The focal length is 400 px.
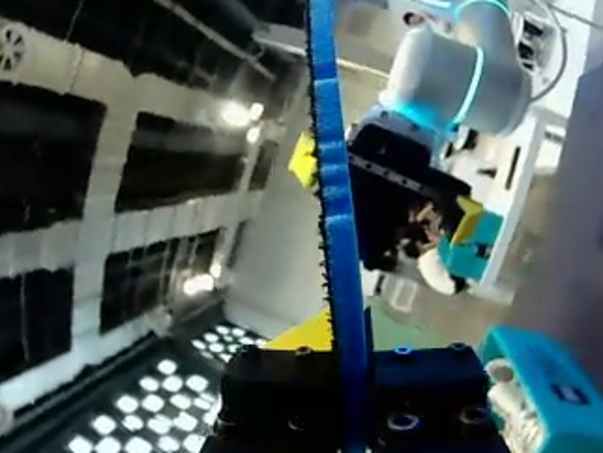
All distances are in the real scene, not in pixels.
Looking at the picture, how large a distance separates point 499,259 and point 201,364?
862.1 centimetres

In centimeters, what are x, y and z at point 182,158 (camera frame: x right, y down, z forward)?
(-236.7, -126.7, 750.7)

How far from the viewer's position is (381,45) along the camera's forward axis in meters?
6.739

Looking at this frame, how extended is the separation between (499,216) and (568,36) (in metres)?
2.268

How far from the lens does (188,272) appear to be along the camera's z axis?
30.397 ft

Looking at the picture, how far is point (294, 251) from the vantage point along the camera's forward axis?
894.7cm

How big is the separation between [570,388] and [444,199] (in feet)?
1.308

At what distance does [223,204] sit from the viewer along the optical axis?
913.0 centimetres

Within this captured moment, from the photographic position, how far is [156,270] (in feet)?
26.705

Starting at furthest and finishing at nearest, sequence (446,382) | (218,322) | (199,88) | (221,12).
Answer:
(218,322) → (199,88) → (221,12) → (446,382)

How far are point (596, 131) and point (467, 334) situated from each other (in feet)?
12.076

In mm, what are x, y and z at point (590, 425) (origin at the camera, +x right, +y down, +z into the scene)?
(325, 263, 338)

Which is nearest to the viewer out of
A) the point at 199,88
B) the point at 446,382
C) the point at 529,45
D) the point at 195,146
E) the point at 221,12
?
the point at 446,382

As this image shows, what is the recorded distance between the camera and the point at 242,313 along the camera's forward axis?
957.0cm

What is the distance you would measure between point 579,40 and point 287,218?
23.620 ft

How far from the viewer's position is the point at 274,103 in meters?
8.501

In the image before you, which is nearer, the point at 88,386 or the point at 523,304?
the point at 523,304

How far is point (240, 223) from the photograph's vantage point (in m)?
9.277

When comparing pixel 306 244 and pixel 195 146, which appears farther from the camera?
pixel 306 244

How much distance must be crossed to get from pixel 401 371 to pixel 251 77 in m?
8.588

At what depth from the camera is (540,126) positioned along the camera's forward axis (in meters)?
1.291

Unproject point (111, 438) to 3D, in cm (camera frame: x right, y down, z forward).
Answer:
(-349.7, 393.6, 581.1)

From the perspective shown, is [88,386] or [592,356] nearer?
[592,356]
